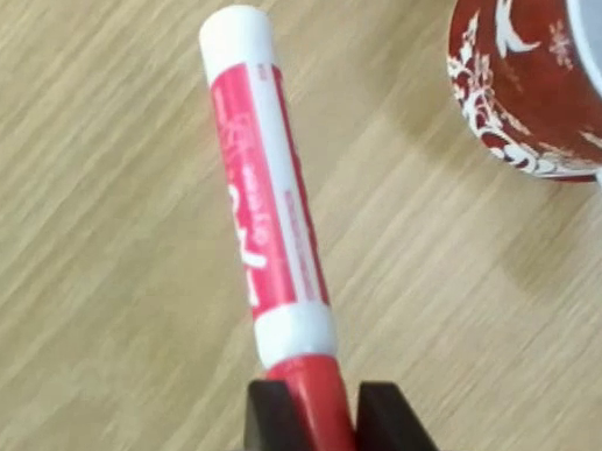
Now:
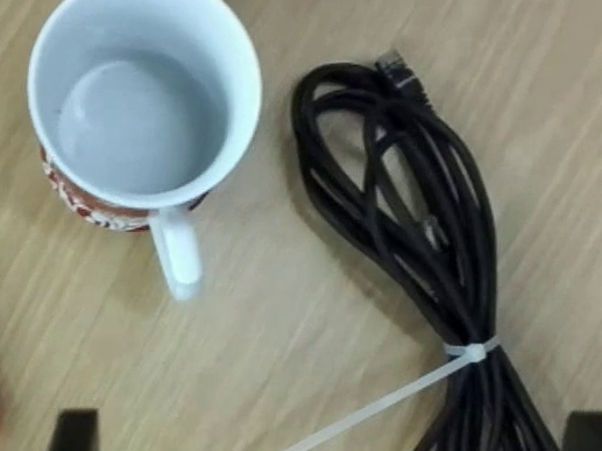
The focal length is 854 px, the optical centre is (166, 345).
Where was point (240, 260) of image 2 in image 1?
out of view
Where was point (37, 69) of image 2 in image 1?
out of view
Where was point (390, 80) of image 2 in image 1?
out of view
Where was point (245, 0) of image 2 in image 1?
out of view
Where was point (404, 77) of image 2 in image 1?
out of view
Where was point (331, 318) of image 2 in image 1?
out of view
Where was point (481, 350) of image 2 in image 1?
out of view
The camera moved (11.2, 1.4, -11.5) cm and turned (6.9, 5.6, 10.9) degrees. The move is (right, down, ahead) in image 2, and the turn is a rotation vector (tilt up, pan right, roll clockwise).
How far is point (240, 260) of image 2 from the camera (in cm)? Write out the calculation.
Same point in image 1: out of view, so can't triangulate
Depth ~ 43.5 cm
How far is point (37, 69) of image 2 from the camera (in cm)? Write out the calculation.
Same point in image 1: out of view, so can't triangulate
Depth ~ 33.3 cm
